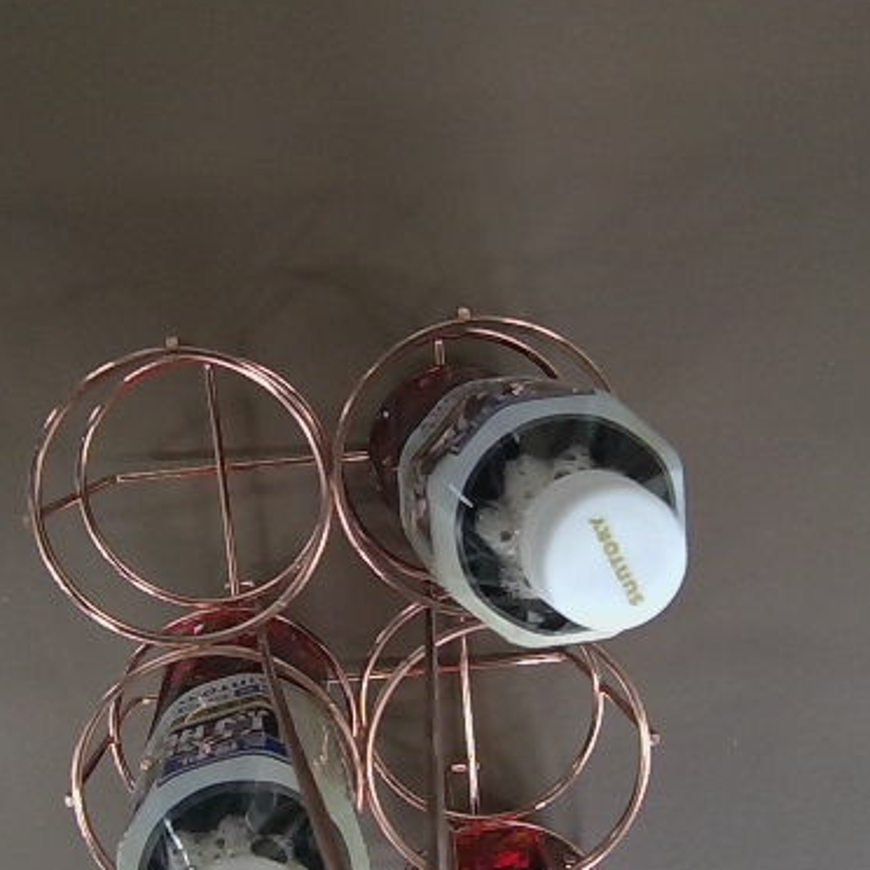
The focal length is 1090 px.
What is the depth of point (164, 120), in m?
0.417
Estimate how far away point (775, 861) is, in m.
0.449
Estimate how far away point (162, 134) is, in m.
0.418
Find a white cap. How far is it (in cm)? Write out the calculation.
Location: (604, 555)
Edge pixels: (531, 503), (673, 597)
Size in pixels = sqrt((673 - 531)^2 + (597 - 503)^2) = 170 px
Actual size: about 3.6 cm
Distance = focal length * actual size / size in pixels = 1090 * 3.6 / 170 = 23.1 cm
